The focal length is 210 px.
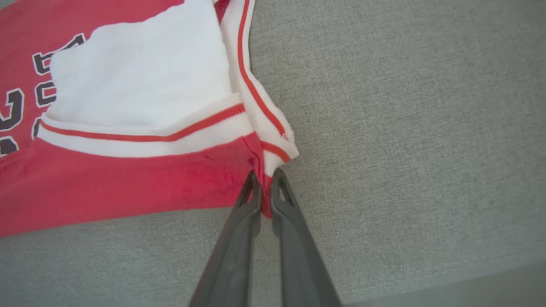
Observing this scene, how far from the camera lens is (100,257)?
0.15m

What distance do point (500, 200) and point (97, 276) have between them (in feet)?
0.93

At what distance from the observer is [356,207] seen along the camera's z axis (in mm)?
135

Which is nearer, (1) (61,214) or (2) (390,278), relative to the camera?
(2) (390,278)

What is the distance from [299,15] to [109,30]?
152 millimetres

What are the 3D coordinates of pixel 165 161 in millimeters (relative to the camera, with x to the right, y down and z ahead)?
(-77, -6, 148)

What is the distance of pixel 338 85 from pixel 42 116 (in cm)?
23.2

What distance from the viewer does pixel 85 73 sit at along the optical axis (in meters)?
0.16

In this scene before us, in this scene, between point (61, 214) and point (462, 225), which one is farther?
point (61, 214)

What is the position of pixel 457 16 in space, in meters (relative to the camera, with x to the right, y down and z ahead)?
(0.136, -0.113, 0.145)

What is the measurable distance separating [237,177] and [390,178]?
0.10m

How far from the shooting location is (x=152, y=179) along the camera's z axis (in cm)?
15.6

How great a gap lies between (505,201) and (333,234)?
0.367ft

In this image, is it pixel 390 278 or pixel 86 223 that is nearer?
pixel 390 278

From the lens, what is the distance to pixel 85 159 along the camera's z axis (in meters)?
0.15

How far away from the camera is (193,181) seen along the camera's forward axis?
0.15 m

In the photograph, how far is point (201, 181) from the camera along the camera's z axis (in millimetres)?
150

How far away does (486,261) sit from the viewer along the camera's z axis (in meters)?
0.13

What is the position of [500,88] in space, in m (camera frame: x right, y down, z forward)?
(0.155, -0.055, 0.134)

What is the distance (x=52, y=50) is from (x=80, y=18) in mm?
37

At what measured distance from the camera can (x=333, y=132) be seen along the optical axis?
0.14m
